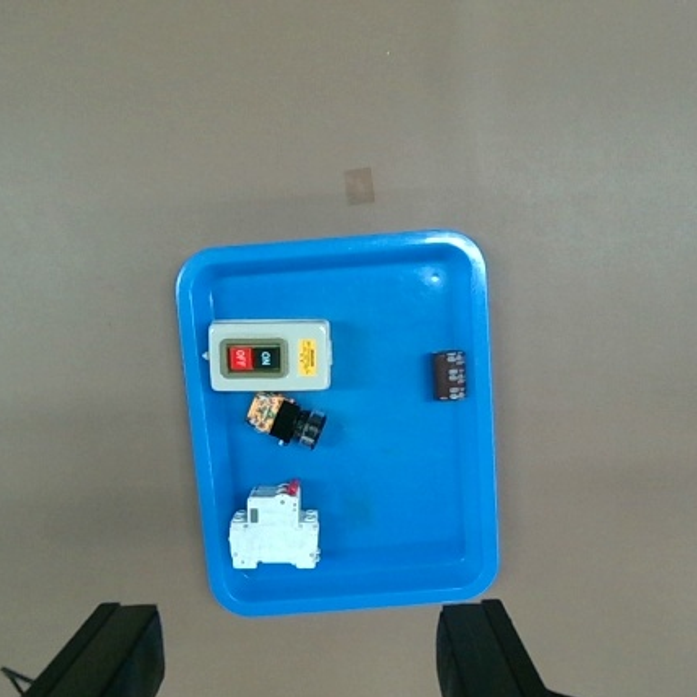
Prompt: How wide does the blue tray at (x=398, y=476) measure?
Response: 262 mm

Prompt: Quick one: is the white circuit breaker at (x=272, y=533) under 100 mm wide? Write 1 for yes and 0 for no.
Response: 1

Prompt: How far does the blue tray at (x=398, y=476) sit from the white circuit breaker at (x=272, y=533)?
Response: About 126 mm apart.

